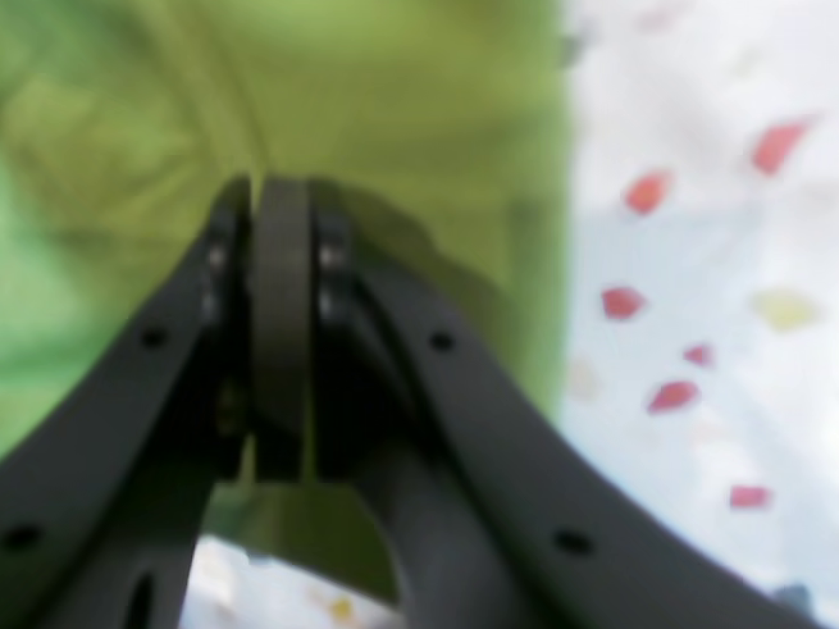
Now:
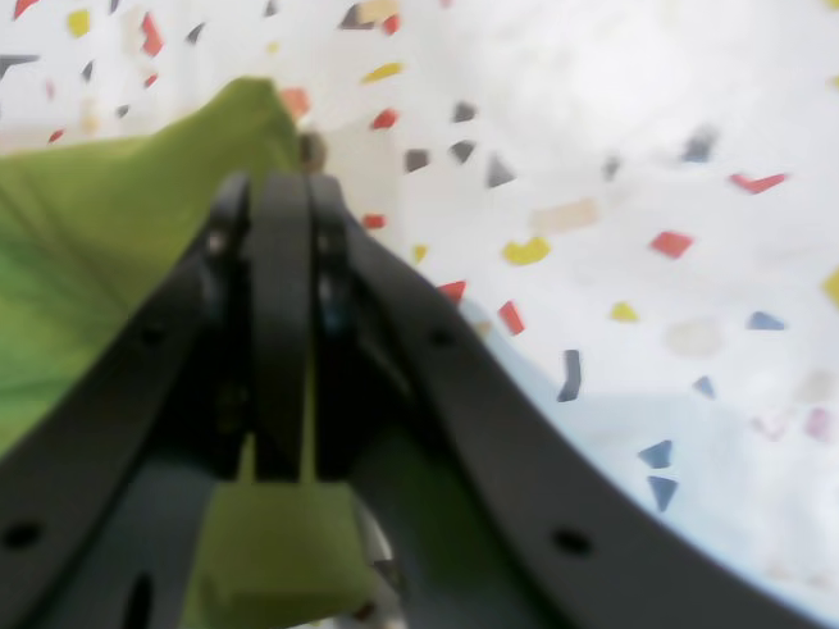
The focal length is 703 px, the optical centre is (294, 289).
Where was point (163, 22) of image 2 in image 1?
out of view
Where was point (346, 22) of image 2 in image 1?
out of view
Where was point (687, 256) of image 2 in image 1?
out of view
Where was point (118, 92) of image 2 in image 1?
out of view
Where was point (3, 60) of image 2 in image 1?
out of view
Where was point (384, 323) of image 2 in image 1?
on the gripper
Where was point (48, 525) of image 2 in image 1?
on the gripper
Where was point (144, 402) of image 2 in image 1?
on the gripper
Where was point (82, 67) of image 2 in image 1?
out of view
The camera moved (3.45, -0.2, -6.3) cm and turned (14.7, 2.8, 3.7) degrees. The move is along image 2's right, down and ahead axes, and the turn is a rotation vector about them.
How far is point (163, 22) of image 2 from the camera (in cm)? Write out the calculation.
In image 1: out of view, so can't triangulate
Depth: about 24.7 cm
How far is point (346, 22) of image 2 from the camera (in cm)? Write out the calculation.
In image 1: out of view, so can't triangulate
Depth: about 21.8 cm
